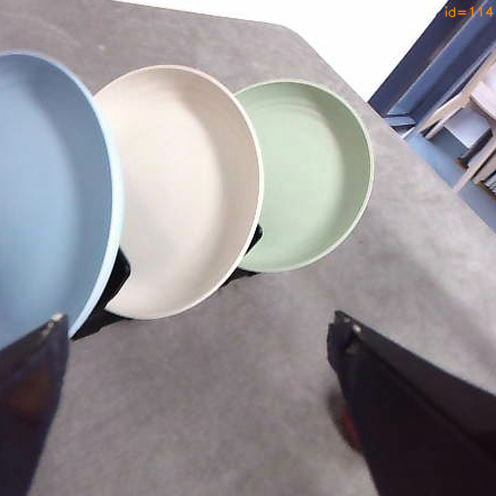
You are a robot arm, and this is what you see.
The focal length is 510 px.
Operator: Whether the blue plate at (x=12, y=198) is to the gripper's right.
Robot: no
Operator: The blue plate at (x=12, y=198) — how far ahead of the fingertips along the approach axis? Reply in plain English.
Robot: Around 8.9 inches forward.
